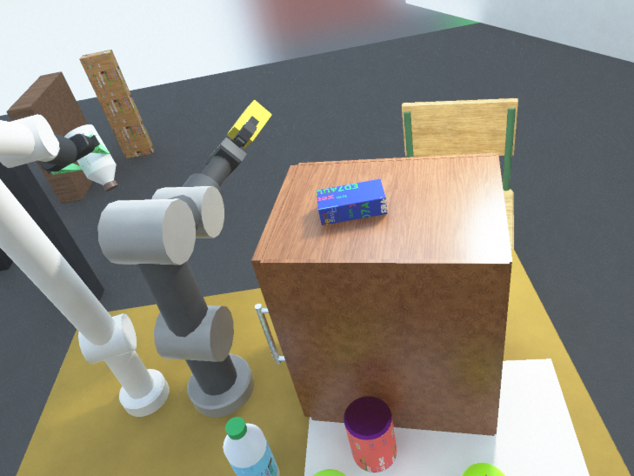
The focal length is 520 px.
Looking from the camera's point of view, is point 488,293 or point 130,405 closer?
point 488,293

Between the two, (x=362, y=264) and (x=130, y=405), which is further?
(x=130, y=405)

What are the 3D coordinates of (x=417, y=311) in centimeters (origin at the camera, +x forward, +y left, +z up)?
(68.7, -13.4, -9.8)

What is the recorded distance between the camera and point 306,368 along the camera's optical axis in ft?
2.69

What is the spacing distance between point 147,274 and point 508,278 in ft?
1.66

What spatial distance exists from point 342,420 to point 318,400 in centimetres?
6.7

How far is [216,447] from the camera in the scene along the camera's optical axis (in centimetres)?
91.6

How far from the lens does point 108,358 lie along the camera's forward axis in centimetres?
90.7

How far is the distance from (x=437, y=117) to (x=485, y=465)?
59.02 inches

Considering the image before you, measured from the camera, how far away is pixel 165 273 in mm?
773

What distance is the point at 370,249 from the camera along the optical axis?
0.67 meters

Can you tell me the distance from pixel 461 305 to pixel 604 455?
378 mm

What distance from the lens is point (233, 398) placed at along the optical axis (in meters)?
0.95

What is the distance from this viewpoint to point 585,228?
253.1 cm

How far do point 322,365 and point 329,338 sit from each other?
0.226 ft

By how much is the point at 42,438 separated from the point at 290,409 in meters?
0.49

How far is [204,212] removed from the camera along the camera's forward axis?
0.93 m

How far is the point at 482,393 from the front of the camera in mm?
777

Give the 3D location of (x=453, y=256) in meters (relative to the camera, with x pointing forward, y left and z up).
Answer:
(0.629, -0.166, -0.022)

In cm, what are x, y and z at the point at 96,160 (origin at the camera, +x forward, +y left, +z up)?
(113.3, 48.2, 17.0)
